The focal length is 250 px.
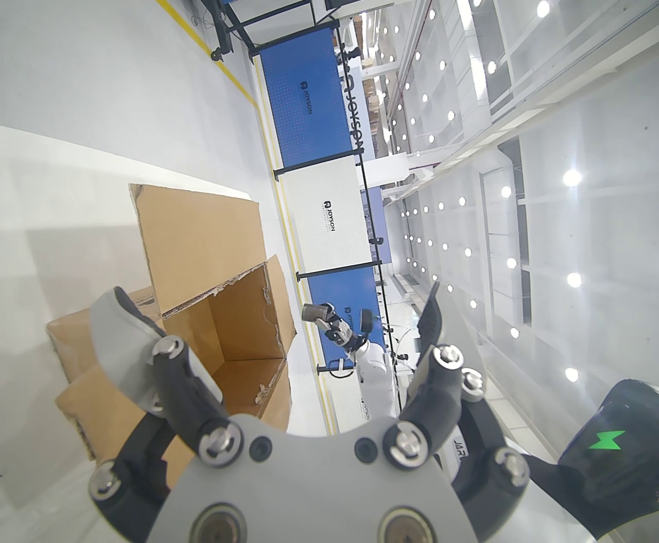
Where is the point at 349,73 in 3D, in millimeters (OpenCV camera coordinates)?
(427, -2475, 2904)

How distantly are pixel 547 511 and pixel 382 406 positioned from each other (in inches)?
17.70

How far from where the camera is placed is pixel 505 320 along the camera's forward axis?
4.99 meters

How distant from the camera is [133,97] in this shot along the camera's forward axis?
1172mm

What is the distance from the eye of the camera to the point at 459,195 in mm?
5762

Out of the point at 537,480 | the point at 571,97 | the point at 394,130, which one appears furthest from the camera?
the point at 394,130

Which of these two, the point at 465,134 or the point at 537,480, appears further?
the point at 465,134

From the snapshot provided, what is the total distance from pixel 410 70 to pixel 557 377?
7.58m

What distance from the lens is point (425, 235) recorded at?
7.09m

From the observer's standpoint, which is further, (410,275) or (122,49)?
(410,275)

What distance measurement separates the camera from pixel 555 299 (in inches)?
150.05

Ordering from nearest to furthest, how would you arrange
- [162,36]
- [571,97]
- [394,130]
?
1. [162,36]
2. [571,97]
3. [394,130]

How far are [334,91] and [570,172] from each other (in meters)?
3.51

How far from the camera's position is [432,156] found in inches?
204.80

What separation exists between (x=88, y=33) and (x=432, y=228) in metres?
7.46

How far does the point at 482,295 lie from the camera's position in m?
5.52

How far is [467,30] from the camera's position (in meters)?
3.95

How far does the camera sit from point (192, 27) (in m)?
1.76

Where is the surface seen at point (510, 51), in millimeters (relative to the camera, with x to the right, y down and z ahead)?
(3016, -3460, 3413)

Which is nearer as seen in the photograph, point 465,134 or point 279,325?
point 279,325

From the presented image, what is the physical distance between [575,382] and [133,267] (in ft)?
18.70

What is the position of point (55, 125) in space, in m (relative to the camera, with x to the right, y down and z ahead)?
(-0.946, -0.552, 0.806)

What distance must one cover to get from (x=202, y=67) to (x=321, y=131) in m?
1.49
